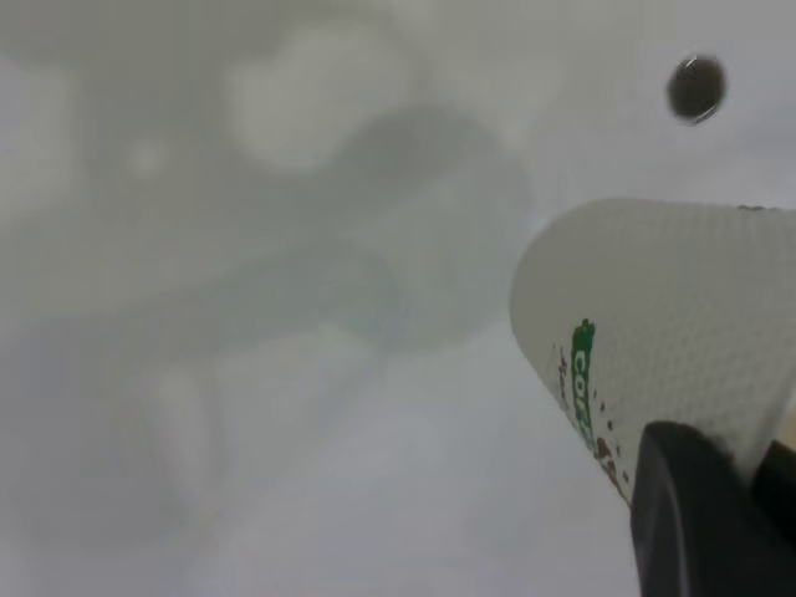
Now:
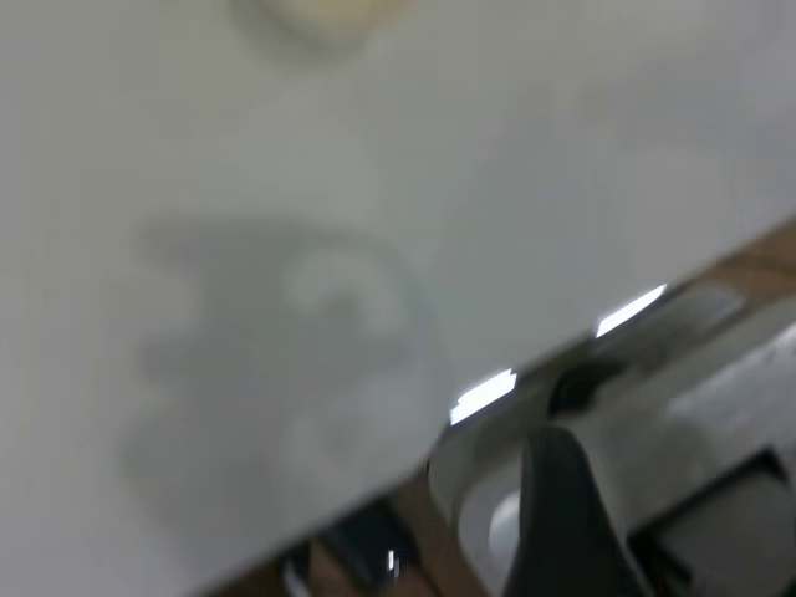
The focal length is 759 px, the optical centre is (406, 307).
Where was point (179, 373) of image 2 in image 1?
out of view
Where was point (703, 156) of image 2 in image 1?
out of view
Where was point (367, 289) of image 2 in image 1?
out of view
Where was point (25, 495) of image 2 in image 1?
out of view
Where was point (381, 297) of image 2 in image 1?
out of view
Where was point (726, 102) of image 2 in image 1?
out of view
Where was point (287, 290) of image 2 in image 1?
out of view
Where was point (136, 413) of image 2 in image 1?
out of view
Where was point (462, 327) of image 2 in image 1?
out of view
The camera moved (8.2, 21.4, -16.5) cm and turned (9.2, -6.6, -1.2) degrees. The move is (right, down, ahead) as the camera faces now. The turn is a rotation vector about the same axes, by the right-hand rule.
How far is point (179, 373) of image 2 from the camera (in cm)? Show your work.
In image 1: out of view, so can't triangulate
Depth ≈ 47.8 cm
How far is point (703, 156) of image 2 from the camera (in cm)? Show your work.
In image 1: out of view, so can't triangulate
Depth ≈ 52.5 cm
